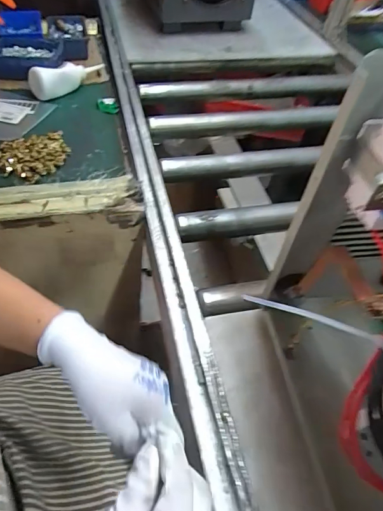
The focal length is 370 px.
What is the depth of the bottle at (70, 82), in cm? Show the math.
Endpoints: (27, 77), (104, 67)
Physical span ≈ 16.3 cm
Span in the image = sqrt((104 - 27)^2 + (77 - 67)^2) = 78 px
Distance = focal length * physical span / span in the image = 370 * 16.3 / 78 = 77.3 cm
